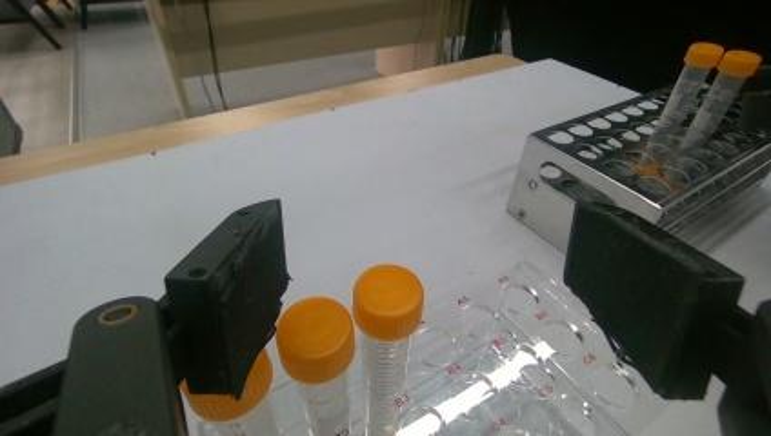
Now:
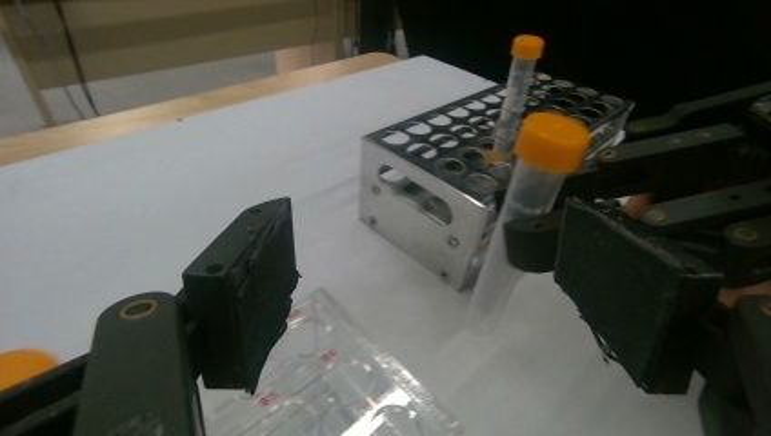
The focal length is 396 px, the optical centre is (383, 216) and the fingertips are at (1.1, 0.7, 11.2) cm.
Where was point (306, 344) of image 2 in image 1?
[520, 304]
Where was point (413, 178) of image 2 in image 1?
[581, 177]
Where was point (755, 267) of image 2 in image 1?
out of view
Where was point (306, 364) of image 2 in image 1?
[525, 320]
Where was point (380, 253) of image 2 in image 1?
[530, 243]
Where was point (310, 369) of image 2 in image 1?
[528, 324]
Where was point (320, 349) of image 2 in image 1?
[534, 310]
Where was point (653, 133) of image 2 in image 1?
out of view
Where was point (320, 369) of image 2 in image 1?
[537, 325]
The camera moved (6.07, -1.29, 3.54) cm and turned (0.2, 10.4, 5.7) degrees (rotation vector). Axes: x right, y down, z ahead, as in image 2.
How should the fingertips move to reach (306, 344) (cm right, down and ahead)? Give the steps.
In image 1: (520, 304)
Lens distortion: small
With the camera's turn undone = (520, 304) rotated by (-0.2, -10.4, -5.7) degrees = (451, 291)
Disparity in x = 451 - 306 = 145 px
Pixels from centre = 451 - 383 = 68 px
Depth = (focal length × move right - pixels from centre × move ahead) / disparity = (396 × 6.07 - 68 × 3.54) / 145 = (2403.72 - 240.72) / 145 = 2163 / 145 = 14.9 cm
Right of the camera = (x - centre x) × depth / focal length = (306 - 383) × 14.9 / 396 = -2.9 cm
Down from the camera = (y - centre y) × depth / focal length = (344 - 216) × 14.9 / 396 = 4.8 cm
From the fingertips = (right, down, depth) - fingertips = (-2.9, 4.8, 14.9) - (1.1, 0.7, 11.2) = (-4.0, 4.1, 3.7) cm
If I closed now, would that point be between the fingertips? no
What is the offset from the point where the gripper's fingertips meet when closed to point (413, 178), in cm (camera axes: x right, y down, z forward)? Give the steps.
In image 1: (581, 177)
Lens distortion: small
With the camera's turn undone = (581, 177) rotated by (-0.2, -10.4, -5.7) degrees = (494, 166)
Disparity in x = 494 - 413 = 81 px
Pixels from centre = 494 - 383 = 111 px
Depth = (focal length × move right - pixels from centre × move ahead) / disparity = (396 × 6.07 - 111 × 3.54) / 81 = (2403.72 - 392.94) / 81 = 2010.78 / 81 = 24.8 cm
Right of the camera = (x - centre x) × depth / focal length = (413 - 383) × 24.8 / 396 = 1.9 cm
Down from the camera = (y - centre y) × depth / focal length = (178 - 216) × 24.8 / 396 = -2.4 cm
From the fingertips = (right, down, depth) - fingertips = (1.9, -2.4, 24.8) - (1.1, 0.7, 11.2) = (0.8, -3.1, 13.6) cm
If I closed now, would that point be between the fingertips? no
